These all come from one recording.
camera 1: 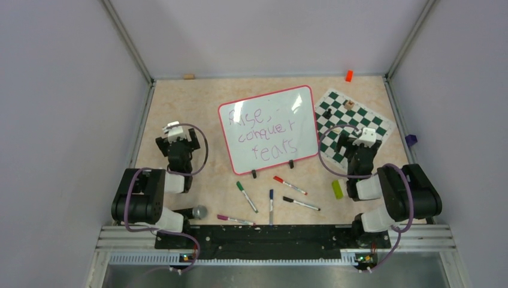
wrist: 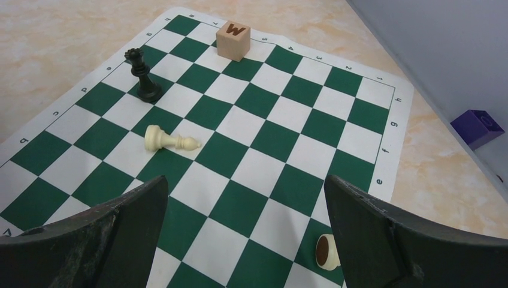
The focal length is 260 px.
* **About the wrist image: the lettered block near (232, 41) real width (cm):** 4.2
